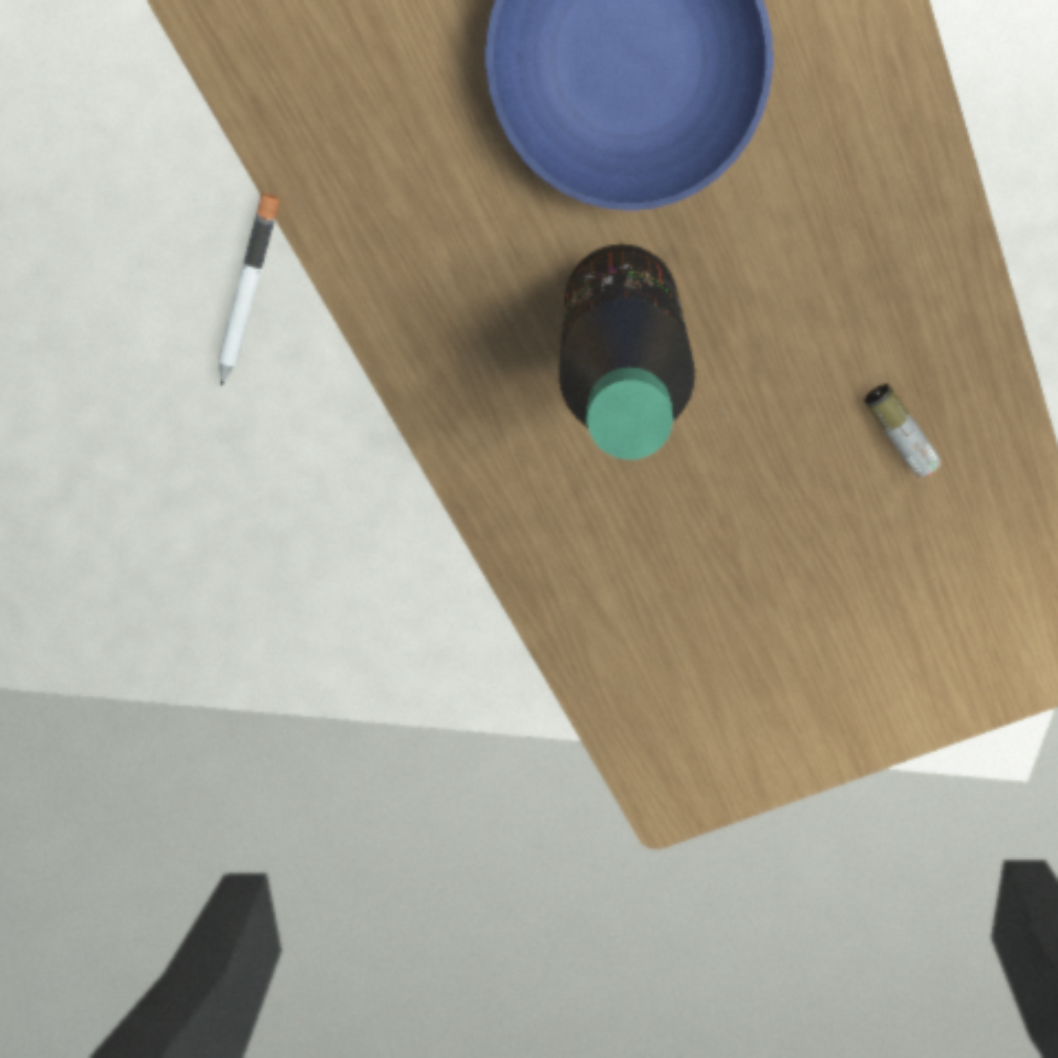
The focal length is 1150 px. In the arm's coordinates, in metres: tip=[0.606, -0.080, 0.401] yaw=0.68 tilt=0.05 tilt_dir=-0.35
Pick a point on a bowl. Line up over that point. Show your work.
Bowl: at (629, 91)
Spot straight below the gripper: (607, 227)
Offset right in the image: about 0.011 m
Offset up in the image: about 0.058 m
Image right, in the arm's axes = (cos(yaw), sin(yaw)) = (cos(0.68), sin(0.68)) = (0.778, 0.629)
Image up, in the arm's axes = (-sin(yaw), cos(yaw)) = (-0.629, 0.778)
Move = offset right * image right + offset up * image up = 0.011 * (0.778, 0.629) + 0.058 * (-0.629, 0.778) = (-0.028, 0.052) m
Goal = tip + move = (0.606, -0.080) + (-0.028, 0.052) = (0.578, -0.028) m
Length of the move = sqrt((-0.028)^2 + 0.052^2) = 0.059 m
Already lined up (within 0.02 m)? 0.059 >= 0.02, so no
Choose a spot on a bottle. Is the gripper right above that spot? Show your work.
Bottle: at (624, 351)
Spot straight below the gripper: (607, 227)
Offset right in the image: about 0.005 m
Offset up in the image: about -0.017 m
Image right, in the arm's axes = (cos(yaw), sin(yaw)) = (cos(0.68), sin(0.68)) = (0.778, 0.629)
Image up, in the arm's axes = (-sin(yaw), cos(yaw)) = (-0.629, 0.778)
Move = offset right * image right + offset up * image up = 0.005 * (0.778, 0.629) + (-0.017) * (-0.629, 0.778) = (0.015, -0.010) m
Goal = tip + move = (0.606, -0.080) + (0.015, -0.010) = (0.621, -0.090) m
Length of the move = sqrt(0.015^2 + (-0.010)^2) = 0.018 m
Lined up (within 0.02 m)? 0.018 < 0.02, so yes
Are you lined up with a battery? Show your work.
Battery: at (902, 430)
Spot straight below the gripper: (607, 227)
Offset right in the image: about 0.140 m
Offset up in the image: about -0.095 m
Image right, in the arm's axes = (cos(yaw), sin(yaw)) = (cos(0.68), sin(0.68)) = (0.778, 0.629)
Image up, in the arm's axes = (-sin(yaw), cos(yaw)) = (-0.629, 0.778)
Move = offset right * image right + offset up * image up = 0.140 * (0.778, 0.629) + (-0.095) * (-0.629, 0.778) = (0.169, 0.014) m
Goal = tip + move = (0.606, -0.080) + (0.169, 0.014) = (0.775, -0.066) m
Length of the move = sqrt(0.169^2 + 0.014^2) = 0.170 m
Lined up (within 0.02 m)? 0.170 >= 0.02, so no
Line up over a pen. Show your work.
Pen: at (247, 283)
Spot straight below the gripper: (607, 227)
Offset right in the image: about -0.161 m
Offset up in the image: about -0.021 m
Image right, in the arm's axes = (cos(yaw), sin(yaw)) = (cos(0.68), sin(0.68)) = (0.778, 0.629)
Image up, in the arm's axes = (-sin(yaw), cos(yaw)) = (-0.629, 0.778)
Move = offset right * image right + offset up * image up = -0.161 * (0.778, 0.629) + (-0.021) * (-0.629, 0.778) = (-0.112, -0.118) m
Goal = tip + move = (0.606, -0.080) + (-0.112, -0.118) = (0.494, -0.198) m
Length of the move = sqrt((-0.112)^2 + (-0.118)^2) = 0.163 m
Already lined up (within 0.02 m)? 0.163 >= 0.02, so no
